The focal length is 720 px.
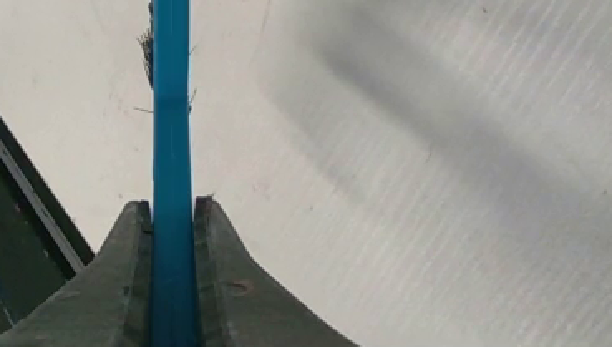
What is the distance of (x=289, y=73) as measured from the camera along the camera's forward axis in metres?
0.311

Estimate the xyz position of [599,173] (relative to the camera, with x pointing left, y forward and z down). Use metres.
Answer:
(-0.088, 0.238, -0.001)

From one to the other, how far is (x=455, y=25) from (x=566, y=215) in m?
0.074

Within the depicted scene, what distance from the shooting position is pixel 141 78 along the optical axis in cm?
37.1

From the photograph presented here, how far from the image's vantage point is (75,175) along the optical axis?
41.1 cm

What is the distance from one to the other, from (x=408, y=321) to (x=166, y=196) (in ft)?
0.585

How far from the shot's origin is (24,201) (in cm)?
45.7

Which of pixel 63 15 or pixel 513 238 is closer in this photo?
pixel 513 238

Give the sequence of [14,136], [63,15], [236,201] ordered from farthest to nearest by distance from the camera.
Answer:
[14,136], [63,15], [236,201]

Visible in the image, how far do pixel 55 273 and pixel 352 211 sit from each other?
0.223m

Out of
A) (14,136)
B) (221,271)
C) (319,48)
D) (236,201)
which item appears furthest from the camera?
(14,136)

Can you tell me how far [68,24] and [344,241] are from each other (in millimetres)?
230

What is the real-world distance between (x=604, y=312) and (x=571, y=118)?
6.0cm

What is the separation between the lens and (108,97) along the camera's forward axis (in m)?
0.389

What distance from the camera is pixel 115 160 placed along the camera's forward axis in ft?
1.268

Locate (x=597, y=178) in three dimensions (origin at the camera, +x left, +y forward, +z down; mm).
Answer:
(-88, 238, 1)

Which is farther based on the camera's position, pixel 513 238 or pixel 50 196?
pixel 50 196

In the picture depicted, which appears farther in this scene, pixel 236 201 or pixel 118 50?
pixel 118 50

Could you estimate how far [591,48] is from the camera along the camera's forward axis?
0.238 m

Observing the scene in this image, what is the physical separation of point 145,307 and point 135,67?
30.2 cm

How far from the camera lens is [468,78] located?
26.2 cm

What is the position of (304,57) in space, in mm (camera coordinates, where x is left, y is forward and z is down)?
(2, 306, -49)

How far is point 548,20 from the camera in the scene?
246 millimetres
